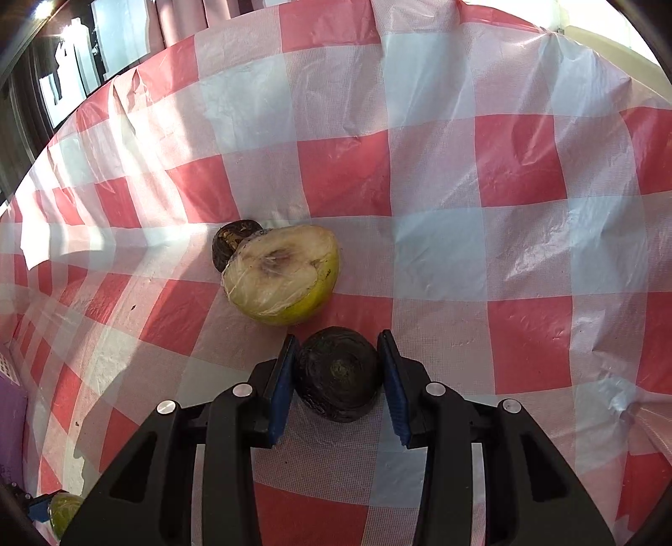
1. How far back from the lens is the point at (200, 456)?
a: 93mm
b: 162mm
a
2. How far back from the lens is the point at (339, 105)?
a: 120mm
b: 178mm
a
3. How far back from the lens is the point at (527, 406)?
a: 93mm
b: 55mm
a
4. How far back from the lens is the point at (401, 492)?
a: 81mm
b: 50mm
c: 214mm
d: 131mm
a
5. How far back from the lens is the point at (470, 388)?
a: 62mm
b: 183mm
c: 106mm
c
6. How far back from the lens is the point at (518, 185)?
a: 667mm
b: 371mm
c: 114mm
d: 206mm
c
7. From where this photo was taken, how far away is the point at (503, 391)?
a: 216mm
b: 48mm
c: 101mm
c
